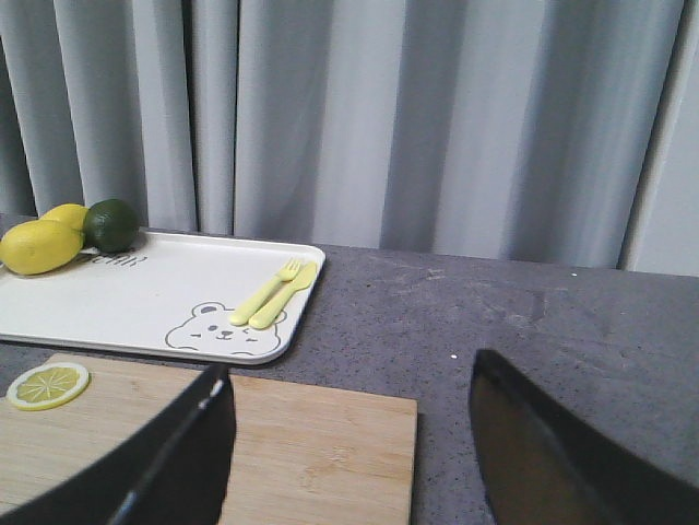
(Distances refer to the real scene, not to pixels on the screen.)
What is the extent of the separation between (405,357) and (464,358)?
2.26 inches

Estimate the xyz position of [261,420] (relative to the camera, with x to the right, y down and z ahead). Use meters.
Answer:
(-0.064, 0.130, 0.411)

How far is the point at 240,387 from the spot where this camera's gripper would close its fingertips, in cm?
35.2

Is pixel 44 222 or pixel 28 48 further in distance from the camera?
pixel 28 48

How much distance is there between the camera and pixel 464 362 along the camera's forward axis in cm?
51.9

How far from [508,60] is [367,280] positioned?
0.32 m

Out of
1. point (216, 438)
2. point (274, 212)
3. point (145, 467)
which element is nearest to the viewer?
point (145, 467)

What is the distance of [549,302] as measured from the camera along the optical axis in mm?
634

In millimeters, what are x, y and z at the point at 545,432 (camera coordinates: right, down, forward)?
(29, 27, 80)

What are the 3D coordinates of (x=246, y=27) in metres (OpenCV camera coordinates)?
(-0.126, -0.280, 0.683)

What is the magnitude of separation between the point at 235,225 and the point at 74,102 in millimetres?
275

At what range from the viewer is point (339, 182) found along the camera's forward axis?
0.78 meters

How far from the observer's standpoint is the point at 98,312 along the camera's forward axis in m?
0.58

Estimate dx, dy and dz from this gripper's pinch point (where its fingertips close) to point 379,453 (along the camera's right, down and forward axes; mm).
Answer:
(21, 112, 267)

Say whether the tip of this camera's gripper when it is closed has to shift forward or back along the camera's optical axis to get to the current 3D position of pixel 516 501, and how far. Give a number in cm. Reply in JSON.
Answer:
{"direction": "back", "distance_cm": 2.7}

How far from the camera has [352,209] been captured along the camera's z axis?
2.578 ft

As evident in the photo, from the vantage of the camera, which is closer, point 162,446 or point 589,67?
point 162,446

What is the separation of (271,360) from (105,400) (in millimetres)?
146

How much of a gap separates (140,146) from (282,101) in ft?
0.77

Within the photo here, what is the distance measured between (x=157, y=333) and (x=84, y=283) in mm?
155

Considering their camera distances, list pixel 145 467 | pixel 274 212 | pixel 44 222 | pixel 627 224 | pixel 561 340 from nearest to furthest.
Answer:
pixel 145 467, pixel 561 340, pixel 44 222, pixel 627 224, pixel 274 212

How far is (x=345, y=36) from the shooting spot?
0.71 metres

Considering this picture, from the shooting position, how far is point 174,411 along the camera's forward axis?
0.299ft

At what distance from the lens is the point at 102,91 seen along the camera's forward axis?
76.7 cm

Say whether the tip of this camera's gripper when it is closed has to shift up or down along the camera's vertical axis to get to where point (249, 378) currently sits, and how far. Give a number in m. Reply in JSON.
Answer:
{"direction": "down", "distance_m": 0.077}

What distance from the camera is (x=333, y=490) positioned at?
1.160 feet

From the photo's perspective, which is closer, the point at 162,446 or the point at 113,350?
the point at 162,446
